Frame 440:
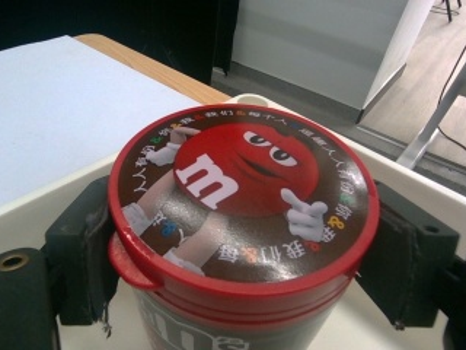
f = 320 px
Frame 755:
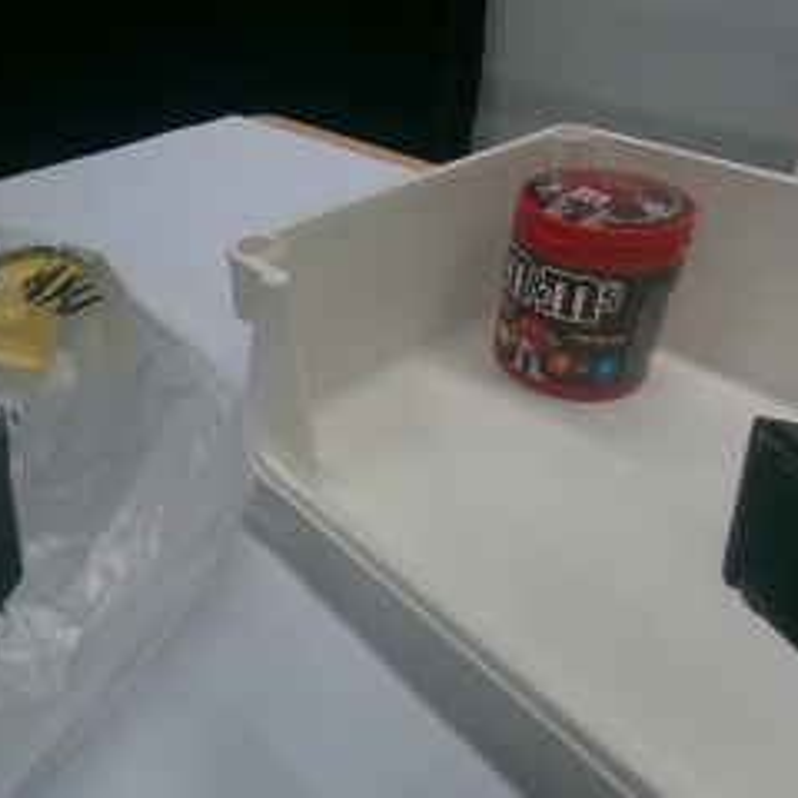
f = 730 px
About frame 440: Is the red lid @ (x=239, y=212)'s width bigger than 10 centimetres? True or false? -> false
